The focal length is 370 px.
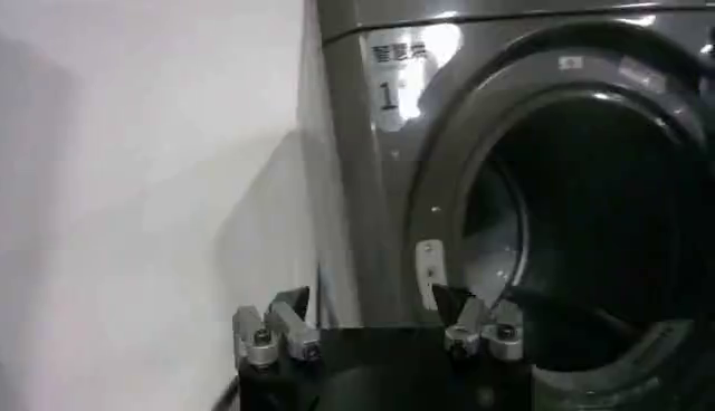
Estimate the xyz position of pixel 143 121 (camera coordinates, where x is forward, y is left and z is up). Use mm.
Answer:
(1158, 679, 281)

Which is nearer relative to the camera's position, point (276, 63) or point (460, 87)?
point (460, 87)

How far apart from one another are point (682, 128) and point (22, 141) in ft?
5.060

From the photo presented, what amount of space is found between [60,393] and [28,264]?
0.388 meters

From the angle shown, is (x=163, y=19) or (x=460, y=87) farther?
(x=163, y=19)

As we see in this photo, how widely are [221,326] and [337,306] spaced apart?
756 mm

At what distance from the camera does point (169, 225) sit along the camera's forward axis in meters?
1.157

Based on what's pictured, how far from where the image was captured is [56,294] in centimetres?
107.8

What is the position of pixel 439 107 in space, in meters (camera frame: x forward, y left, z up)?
(0.446, -0.098, 0.124)

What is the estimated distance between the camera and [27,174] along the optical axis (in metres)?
1.069

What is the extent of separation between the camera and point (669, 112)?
521 mm

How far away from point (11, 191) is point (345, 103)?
1159 mm

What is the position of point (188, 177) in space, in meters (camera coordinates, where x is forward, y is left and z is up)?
(1.175, 0.544, 0.106)

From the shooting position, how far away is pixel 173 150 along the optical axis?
117.0cm

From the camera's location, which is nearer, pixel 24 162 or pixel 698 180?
pixel 698 180

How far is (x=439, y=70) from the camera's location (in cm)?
44.8

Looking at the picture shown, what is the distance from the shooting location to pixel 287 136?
124.3cm

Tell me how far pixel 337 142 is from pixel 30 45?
1.199 m

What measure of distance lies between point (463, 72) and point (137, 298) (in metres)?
1.141

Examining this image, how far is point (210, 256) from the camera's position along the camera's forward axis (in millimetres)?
1173

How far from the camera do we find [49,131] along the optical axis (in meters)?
1.091
